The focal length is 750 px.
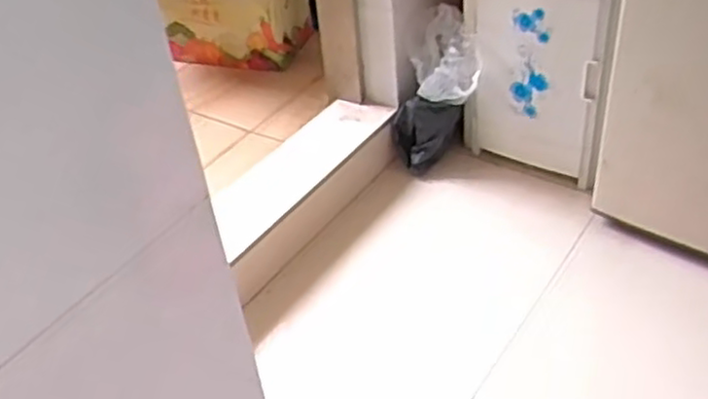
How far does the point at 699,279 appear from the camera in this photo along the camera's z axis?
3.656ft

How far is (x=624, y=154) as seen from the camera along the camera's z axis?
1.05m

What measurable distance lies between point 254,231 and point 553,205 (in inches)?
19.07

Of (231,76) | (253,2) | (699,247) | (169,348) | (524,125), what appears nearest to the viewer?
(169,348)

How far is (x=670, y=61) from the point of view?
94.0 centimetres

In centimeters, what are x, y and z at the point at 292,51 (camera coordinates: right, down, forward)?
(-12.4, -29.8, 150.6)

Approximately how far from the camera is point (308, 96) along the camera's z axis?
4.660 feet

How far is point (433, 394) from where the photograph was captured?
0.94 m

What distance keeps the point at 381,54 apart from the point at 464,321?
18.06 inches

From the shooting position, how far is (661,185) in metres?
1.05

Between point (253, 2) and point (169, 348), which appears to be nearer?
point (169, 348)

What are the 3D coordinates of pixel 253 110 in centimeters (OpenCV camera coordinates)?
(-20.0, -17.7, 148.8)

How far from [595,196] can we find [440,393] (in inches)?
15.90

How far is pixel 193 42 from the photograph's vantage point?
4.988ft

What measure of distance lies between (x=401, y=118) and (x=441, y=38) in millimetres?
150

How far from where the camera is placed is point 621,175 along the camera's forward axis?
107.9 cm

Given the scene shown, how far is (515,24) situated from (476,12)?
7.3 cm

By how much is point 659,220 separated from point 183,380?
2.762 ft

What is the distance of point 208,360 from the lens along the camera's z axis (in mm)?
466

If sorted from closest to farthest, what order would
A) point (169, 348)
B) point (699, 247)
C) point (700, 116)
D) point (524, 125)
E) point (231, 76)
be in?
point (169, 348), point (700, 116), point (699, 247), point (524, 125), point (231, 76)

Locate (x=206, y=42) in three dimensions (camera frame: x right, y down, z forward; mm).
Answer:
(-298, -318, 1516)

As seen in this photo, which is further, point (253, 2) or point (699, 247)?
point (253, 2)

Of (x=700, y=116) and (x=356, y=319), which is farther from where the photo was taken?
(x=356, y=319)
